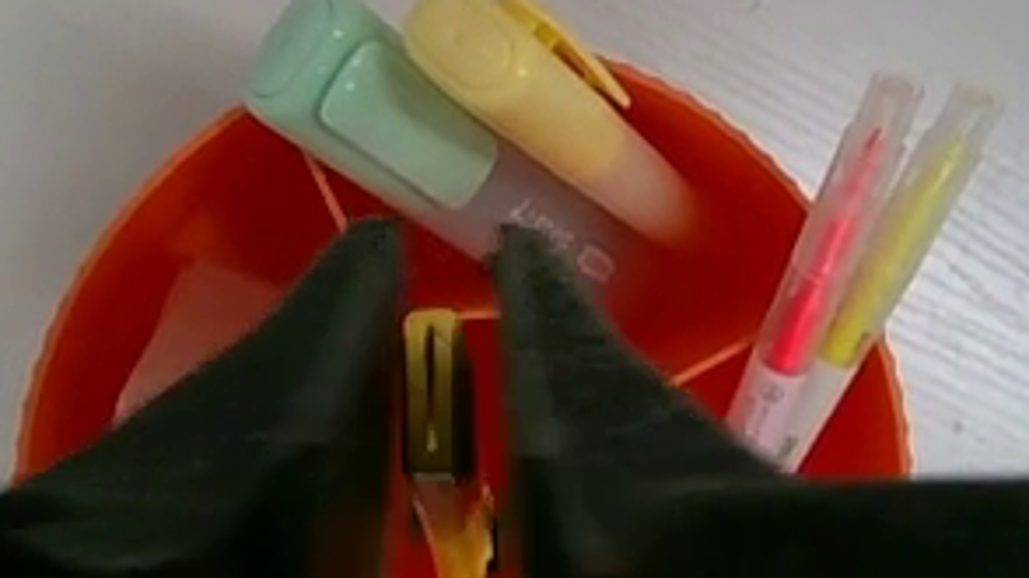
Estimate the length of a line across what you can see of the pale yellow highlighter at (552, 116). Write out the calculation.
Actual span: about 1.8 cm
Opposite edges: (526, 149), (597, 62)
Apparent span = sqrt((597 - 526)^2 + (149 - 62)^2) = 112 px
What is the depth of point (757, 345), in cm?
22.8
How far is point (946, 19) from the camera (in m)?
0.34
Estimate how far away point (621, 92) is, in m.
0.23
